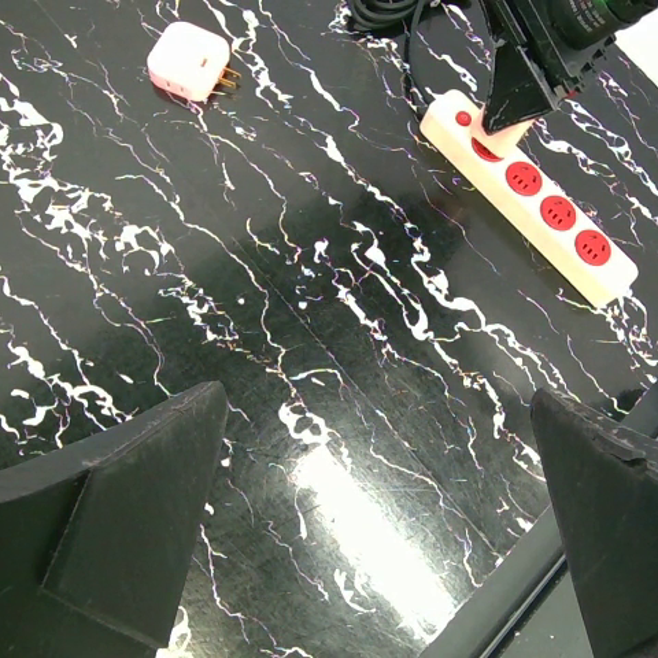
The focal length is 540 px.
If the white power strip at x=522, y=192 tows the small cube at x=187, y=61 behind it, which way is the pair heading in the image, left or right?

right

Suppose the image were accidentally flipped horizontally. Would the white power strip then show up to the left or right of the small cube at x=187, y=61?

left

